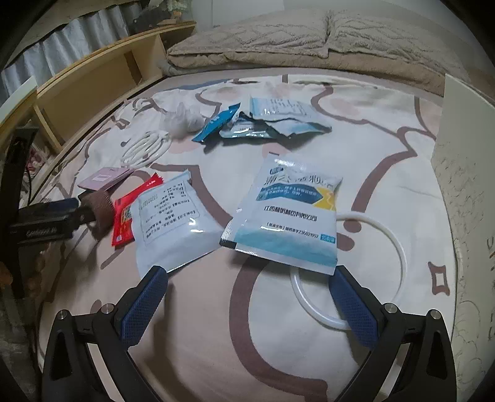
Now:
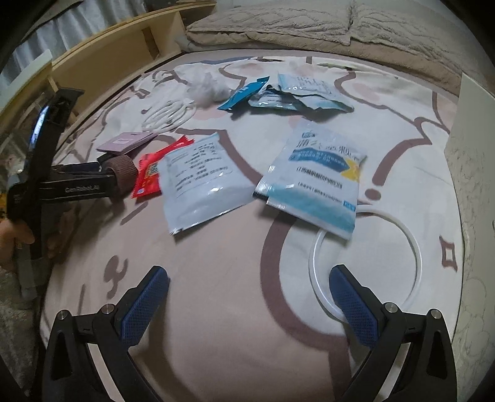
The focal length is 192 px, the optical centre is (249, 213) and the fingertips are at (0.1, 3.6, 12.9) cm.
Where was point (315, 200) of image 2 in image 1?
[287, 239]
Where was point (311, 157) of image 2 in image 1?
[279, 193]
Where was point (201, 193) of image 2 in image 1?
[169, 240]
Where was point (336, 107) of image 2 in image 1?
[311, 130]
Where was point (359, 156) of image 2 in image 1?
[333, 182]
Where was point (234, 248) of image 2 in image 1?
[204, 296]
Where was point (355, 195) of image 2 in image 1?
[332, 225]
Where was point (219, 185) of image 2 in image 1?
[186, 231]
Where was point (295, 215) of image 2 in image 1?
[267, 258]
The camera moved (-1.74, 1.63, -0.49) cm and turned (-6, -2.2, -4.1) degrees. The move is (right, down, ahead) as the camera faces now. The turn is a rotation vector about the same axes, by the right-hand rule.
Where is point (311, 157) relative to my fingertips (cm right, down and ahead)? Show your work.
Match in image 1: (279, 193)
Lens distortion: too large to triangulate
Depth by eye ≈ 12.4 cm
Right of the camera ≈ 4.3 cm
Down from the camera ≈ -3.9 cm
Offset = (right, down, depth) − fingertips = (4.3, -3.9, 12.4) − (0.1, 3.6, 12.9) = (4.2, -7.5, -0.5) cm
Between the fingers? no
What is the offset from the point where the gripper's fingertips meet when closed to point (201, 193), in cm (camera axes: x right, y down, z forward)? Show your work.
Match in image 1: (169, 240)
Lens distortion: too large to triangulate
Depth by eye ≈ 13.2 cm
Right of the camera ≈ -3.4 cm
Down from the camera ≈ -1.5 cm
Offset = (right, down, depth) − fingertips = (-3.4, -1.5, 13.2) − (0.1, 3.6, 12.9) = (-3.5, -5.1, 0.3) cm
Between the fingers? no
